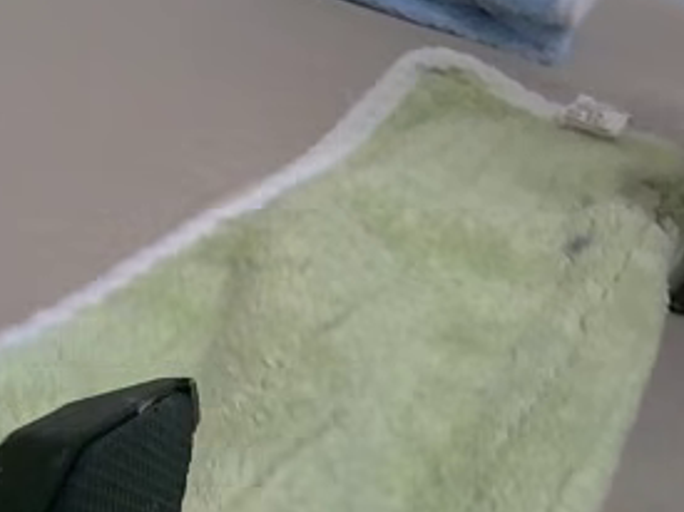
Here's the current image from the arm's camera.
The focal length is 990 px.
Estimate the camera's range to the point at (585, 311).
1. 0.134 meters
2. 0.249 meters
2. 0.249 meters
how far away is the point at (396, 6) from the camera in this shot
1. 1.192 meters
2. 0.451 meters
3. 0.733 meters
2. 0.451 meters
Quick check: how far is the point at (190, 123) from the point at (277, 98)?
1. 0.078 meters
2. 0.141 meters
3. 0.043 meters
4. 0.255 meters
3. 0.043 meters
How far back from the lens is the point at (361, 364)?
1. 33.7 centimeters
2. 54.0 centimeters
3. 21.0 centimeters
3. 21.0 centimeters
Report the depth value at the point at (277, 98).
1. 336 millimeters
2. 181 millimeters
1. 336 millimeters
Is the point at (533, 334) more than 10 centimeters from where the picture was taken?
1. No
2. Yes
2. Yes
